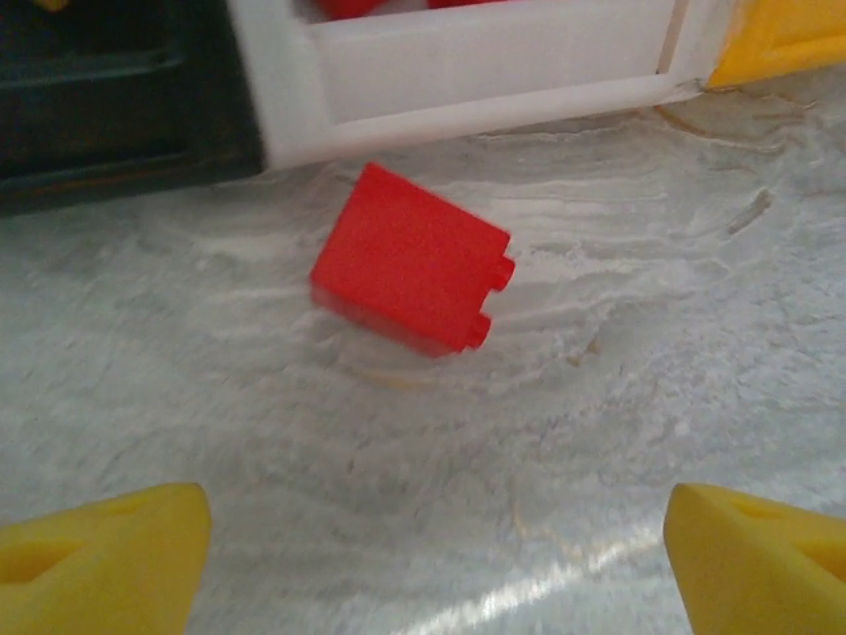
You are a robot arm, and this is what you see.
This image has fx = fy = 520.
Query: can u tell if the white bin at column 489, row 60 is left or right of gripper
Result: right
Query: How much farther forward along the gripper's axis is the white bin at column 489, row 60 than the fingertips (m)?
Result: approx. 0.064 m
